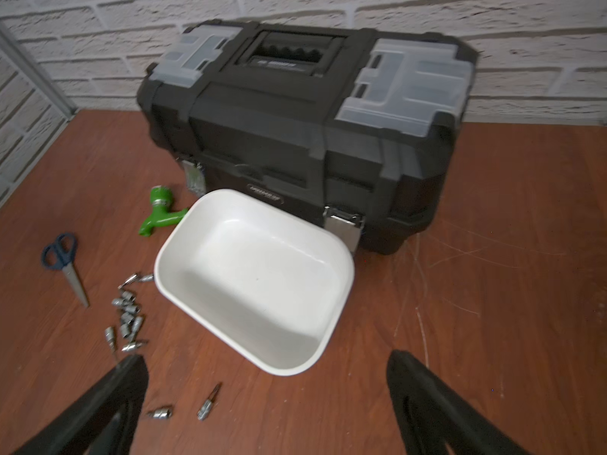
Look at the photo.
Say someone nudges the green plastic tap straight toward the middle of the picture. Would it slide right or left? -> right
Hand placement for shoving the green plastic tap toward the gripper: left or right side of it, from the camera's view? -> left
